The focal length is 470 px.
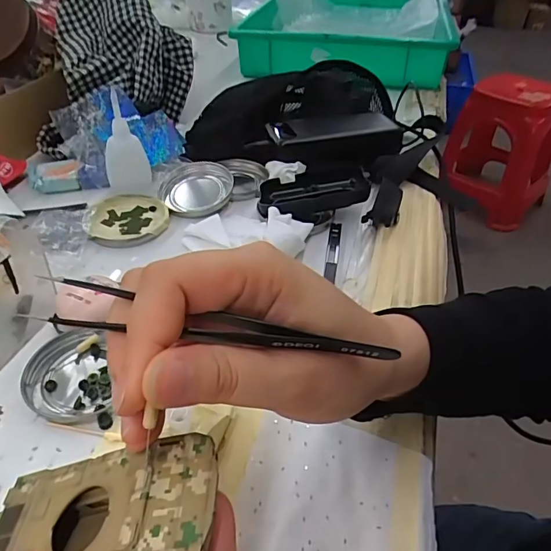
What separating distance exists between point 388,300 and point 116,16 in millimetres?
484

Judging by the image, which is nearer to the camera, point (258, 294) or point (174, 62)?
point (258, 294)

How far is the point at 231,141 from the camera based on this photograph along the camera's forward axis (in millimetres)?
568

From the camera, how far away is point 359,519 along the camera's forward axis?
255mm

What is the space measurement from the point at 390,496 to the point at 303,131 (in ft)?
1.271

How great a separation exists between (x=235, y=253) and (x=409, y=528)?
7.44 inches

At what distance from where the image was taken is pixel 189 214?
47.4 centimetres

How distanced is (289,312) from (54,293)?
0.263 meters

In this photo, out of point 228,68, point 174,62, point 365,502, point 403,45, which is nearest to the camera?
point 365,502

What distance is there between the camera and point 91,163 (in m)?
0.520

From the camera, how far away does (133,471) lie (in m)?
0.168

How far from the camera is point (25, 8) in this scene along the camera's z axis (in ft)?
1.776

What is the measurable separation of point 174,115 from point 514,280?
1.941 m

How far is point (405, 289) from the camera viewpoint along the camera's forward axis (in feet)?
1.283

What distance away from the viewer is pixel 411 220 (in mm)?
469

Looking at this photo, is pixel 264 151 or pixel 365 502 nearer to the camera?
pixel 365 502

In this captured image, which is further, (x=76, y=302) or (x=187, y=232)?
(x=187, y=232)

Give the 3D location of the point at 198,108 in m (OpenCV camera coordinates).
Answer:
(-0.156, -0.339, 0.949)

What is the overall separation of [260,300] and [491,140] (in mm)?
2204

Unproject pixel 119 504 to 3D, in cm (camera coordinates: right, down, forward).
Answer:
(-5.3, 7.9, 16.1)

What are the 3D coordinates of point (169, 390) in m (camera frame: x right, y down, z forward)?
(-0.032, 0.035, 0.142)

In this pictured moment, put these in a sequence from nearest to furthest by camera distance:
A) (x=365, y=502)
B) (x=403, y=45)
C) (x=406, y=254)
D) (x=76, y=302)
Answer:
(x=365, y=502), (x=76, y=302), (x=406, y=254), (x=403, y=45)

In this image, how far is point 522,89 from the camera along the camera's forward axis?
1696 mm
